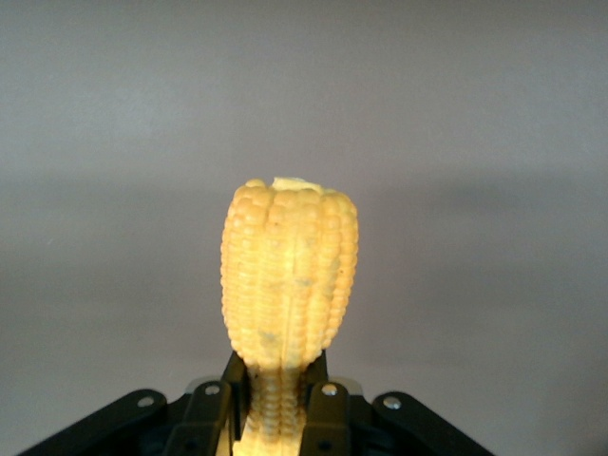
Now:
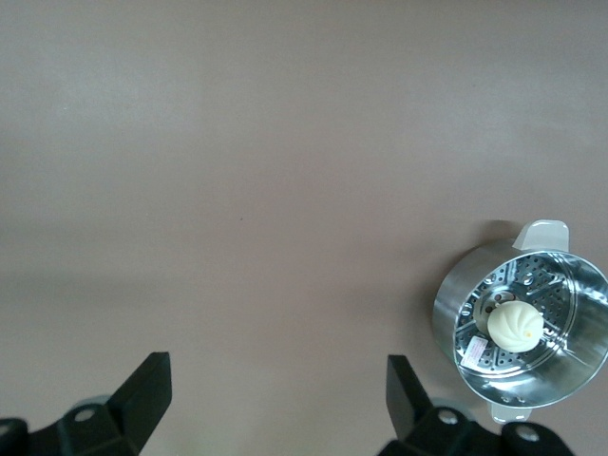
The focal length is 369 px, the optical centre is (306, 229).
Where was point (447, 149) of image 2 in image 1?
out of view
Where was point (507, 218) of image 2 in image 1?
out of view
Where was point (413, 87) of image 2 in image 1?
[581, 178]
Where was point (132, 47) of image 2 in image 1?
[131, 148]
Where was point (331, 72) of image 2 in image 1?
[438, 164]
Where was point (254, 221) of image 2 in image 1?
hidden
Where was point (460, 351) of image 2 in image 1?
out of view
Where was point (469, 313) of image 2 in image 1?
out of view
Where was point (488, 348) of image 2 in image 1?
out of view
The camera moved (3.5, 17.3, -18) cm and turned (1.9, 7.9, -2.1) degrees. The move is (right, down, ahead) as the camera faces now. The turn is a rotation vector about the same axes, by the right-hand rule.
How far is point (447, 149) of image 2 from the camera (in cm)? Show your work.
Match in image 1: out of view, so can't triangulate
Estimated depth ≈ 53.1 cm
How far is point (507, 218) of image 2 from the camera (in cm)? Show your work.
Match in image 1: out of view, so can't triangulate
Estimated depth ≈ 55.7 cm
